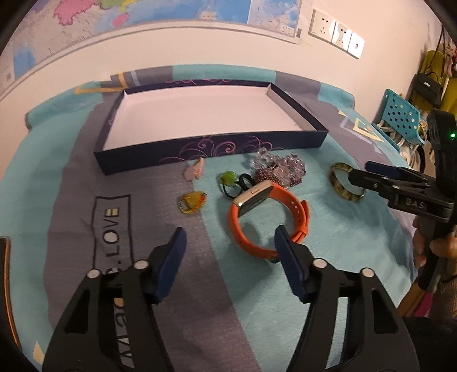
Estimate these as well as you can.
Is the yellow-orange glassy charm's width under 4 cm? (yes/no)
yes

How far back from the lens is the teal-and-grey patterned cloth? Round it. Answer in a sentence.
The teal-and-grey patterned cloth has a depth from the camera of 15 cm.

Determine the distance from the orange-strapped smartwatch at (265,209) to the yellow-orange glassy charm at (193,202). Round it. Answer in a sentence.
From the orange-strapped smartwatch to the yellow-orange glassy charm it is 7 cm.

